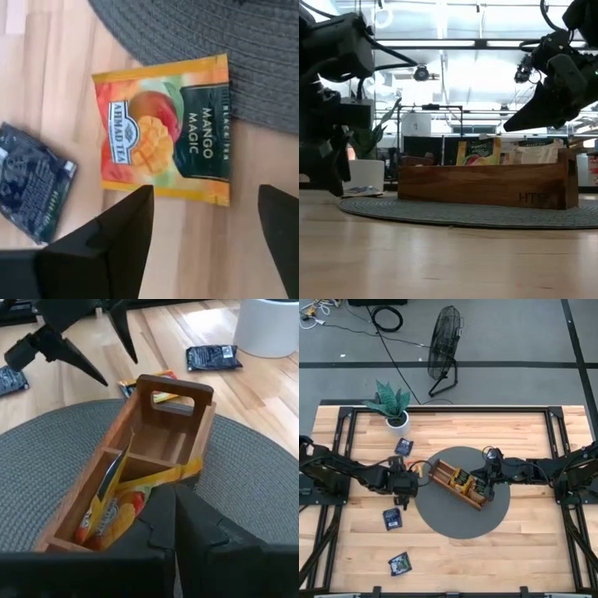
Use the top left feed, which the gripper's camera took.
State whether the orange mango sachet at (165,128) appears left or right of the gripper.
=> It's left for the orange mango sachet at (165,128).
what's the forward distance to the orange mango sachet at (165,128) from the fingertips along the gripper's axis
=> Around 0.03 m forward.
